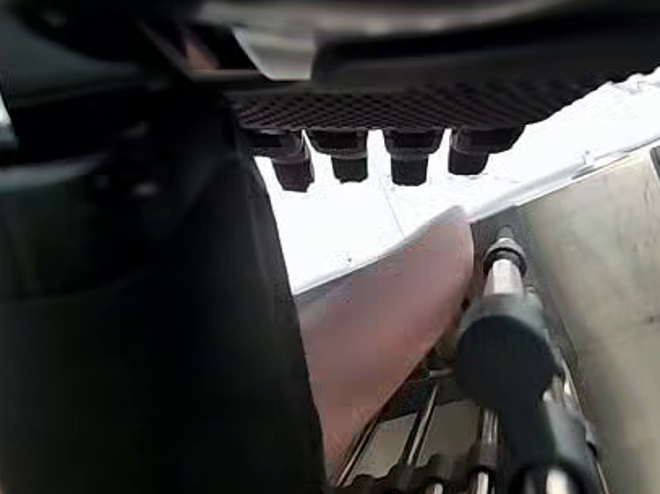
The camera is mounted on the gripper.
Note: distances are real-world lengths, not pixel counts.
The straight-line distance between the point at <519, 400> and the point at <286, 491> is 4.0 cm.
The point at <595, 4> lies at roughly 5.0 cm from the camera.
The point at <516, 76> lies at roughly 6.3 cm from the camera.
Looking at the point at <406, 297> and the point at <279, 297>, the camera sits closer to the point at <279, 297>.
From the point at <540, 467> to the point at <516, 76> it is 5.7 cm.
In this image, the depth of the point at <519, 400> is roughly 7.8 cm.
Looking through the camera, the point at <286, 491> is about 6.7 cm away.
